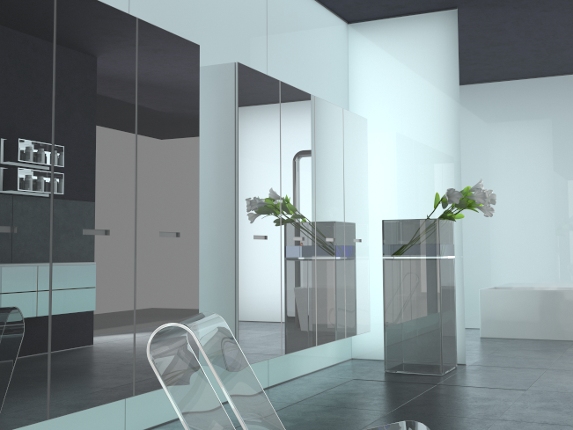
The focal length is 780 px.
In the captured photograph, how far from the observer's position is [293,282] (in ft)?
21.1

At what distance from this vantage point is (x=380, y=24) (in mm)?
8647

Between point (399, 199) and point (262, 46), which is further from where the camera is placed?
point (399, 199)

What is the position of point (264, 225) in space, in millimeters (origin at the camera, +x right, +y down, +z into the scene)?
(-168, 80, 6005)

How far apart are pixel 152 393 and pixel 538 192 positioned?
7.89 m

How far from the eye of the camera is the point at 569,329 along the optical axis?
399 inches

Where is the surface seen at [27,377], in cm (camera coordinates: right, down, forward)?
(-123, 78, 378)

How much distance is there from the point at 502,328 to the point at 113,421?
22.5 ft

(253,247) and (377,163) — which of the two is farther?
(377,163)

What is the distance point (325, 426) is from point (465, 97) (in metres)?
7.91

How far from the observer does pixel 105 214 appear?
4.32m

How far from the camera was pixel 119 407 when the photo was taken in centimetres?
502

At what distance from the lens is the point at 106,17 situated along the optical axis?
4363 mm

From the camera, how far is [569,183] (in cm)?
1132

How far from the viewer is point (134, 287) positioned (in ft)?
14.9

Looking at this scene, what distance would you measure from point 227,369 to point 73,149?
57.1 inches

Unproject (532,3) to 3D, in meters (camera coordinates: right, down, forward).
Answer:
(2.60, -2.24, 8.12)

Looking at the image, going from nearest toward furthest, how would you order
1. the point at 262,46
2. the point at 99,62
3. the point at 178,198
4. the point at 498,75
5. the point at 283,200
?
the point at 99,62 → the point at 178,198 → the point at 283,200 → the point at 262,46 → the point at 498,75

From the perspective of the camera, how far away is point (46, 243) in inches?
154

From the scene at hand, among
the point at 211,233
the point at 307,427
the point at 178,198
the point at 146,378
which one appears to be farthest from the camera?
the point at 211,233

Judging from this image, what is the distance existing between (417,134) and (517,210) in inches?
154

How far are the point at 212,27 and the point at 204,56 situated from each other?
11.2 inches

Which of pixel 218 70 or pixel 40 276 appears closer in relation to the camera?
pixel 40 276
